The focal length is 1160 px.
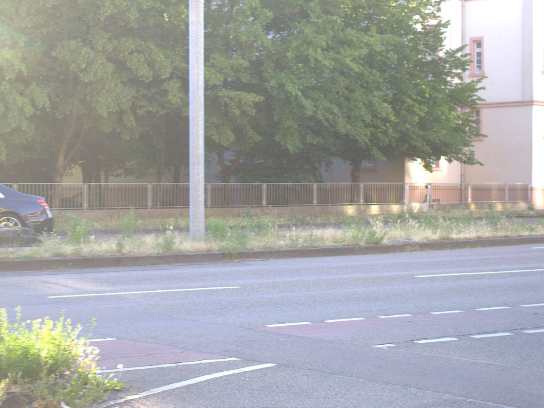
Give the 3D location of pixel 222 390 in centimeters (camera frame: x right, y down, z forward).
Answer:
(-35, 134, 840)

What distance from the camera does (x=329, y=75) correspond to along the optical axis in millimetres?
37514

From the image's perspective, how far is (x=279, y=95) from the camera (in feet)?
135

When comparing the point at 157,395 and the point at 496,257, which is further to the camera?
the point at 496,257

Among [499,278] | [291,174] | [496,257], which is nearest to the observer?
[499,278]

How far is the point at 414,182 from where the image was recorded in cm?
5139

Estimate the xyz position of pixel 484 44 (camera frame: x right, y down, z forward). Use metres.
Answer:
(9.84, -7.33, 54.02)

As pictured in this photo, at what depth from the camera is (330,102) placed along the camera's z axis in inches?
1505

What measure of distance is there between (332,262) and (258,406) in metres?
11.2

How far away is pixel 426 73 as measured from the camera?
4400 centimetres

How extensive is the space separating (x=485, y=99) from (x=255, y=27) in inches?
576

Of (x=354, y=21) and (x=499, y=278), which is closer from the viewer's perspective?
(x=499, y=278)

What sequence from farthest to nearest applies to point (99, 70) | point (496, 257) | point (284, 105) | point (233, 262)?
point (284, 105) → point (99, 70) → point (496, 257) → point (233, 262)

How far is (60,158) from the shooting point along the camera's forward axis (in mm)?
42897

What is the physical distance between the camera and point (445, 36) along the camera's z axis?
44700mm

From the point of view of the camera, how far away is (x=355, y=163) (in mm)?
53809

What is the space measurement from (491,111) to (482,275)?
123 ft

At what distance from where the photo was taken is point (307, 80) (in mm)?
37206

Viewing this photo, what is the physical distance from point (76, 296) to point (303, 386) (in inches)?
230

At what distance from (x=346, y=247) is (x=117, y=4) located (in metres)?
15.0

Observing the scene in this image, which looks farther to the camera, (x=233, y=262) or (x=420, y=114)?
(x=420, y=114)

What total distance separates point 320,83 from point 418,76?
261 inches

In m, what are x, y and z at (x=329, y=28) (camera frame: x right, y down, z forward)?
(1.91, -5.77, 38.44)
